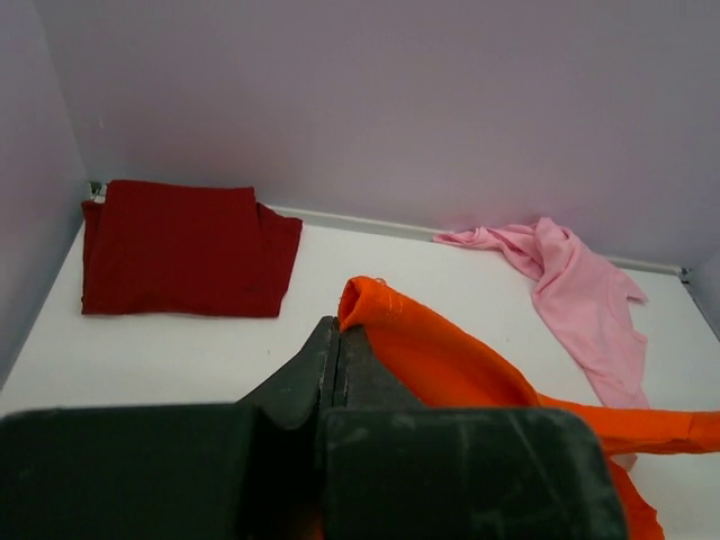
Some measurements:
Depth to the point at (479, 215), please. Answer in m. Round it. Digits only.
0.79
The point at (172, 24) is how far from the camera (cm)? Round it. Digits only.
51
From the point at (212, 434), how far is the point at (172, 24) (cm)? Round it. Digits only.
61
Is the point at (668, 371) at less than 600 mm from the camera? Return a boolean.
False
